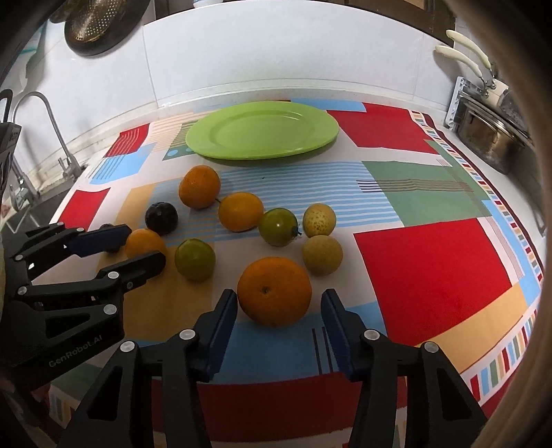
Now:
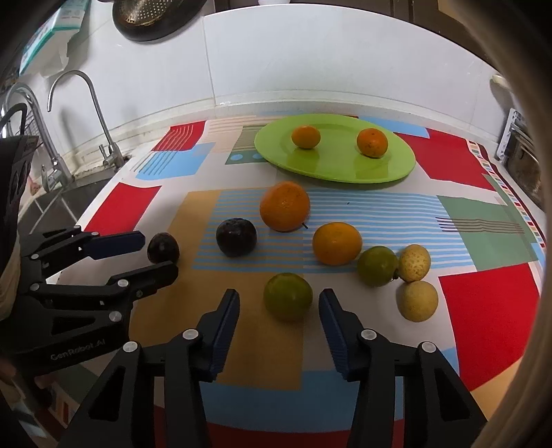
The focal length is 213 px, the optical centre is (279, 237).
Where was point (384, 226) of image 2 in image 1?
[296, 193]
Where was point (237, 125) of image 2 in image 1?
[177, 124]
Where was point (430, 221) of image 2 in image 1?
[349, 184]
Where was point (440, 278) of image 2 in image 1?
[355, 235]
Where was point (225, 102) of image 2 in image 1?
[166, 103]
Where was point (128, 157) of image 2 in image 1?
[85, 166]
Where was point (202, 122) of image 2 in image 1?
[146, 125]
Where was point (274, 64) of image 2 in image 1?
[208, 62]
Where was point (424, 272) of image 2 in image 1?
[328, 228]
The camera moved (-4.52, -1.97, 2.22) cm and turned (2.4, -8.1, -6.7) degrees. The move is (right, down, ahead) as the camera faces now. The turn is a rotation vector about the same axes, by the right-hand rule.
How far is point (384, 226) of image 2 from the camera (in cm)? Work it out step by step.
Match in image 1: (296, 193)
Lens distortion: too large to triangulate
Depth ~ 17.3 cm
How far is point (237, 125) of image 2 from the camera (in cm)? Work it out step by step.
Match in image 1: (177, 124)
Lens distortion: too large to triangulate
Depth ~ 34.1 cm
